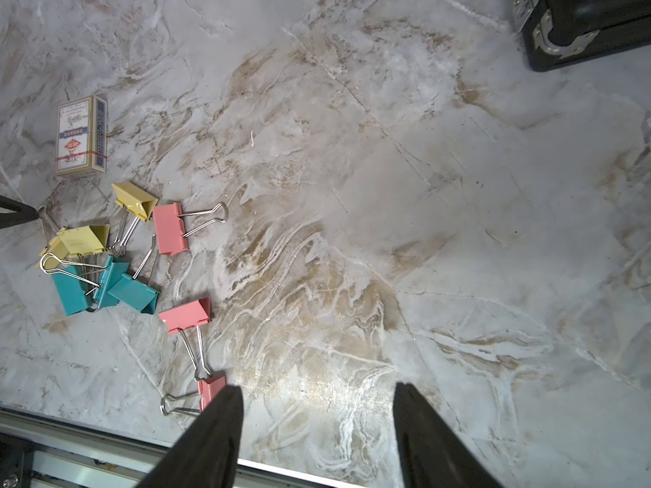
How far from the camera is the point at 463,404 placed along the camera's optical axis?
22.9cm

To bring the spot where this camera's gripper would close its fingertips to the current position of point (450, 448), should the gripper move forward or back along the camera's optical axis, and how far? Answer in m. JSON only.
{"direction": "back", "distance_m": 0.030}

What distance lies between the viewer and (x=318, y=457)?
9.89 inches

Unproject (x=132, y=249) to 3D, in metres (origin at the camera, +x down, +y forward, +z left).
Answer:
(0.006, 0.316, 0.228)

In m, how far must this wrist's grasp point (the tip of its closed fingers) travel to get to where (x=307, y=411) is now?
0.189

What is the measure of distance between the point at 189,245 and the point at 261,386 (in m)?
0.159

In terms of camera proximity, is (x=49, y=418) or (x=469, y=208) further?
(x=49, y=418)

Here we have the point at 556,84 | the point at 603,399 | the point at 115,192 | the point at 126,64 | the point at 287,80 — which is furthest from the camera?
the point at 126,64

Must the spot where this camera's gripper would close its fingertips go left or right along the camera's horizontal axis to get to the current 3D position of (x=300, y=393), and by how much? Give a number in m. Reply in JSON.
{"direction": "left", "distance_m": 0.023}

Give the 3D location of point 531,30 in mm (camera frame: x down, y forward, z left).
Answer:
(-156, 216, -161)

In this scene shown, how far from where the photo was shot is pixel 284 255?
27.3 cm

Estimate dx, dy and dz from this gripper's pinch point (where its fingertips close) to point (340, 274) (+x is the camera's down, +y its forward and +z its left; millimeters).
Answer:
(-23, 164, -16)

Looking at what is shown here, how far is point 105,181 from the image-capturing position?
0.333 m

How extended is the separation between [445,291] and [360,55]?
8.93 inches

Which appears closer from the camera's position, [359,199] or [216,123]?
[359,199]

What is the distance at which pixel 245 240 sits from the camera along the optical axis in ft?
0.932

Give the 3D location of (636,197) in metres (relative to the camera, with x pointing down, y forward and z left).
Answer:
(-0.033, 0.213, -0.237)

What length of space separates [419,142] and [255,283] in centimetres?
20.3

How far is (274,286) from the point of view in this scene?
273mm

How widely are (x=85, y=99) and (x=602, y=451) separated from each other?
598mm

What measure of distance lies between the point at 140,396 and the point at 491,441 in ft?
1.132

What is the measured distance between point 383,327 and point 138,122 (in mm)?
359

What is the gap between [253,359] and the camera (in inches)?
10.71

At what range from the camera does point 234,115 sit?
29.9 centimetres

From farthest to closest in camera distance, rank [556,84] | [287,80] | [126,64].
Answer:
1. [126,64]
2. [287,80]
3. [556,84]

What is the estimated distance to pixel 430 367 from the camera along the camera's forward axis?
237 mm

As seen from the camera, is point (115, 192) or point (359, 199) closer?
point (359, 199)
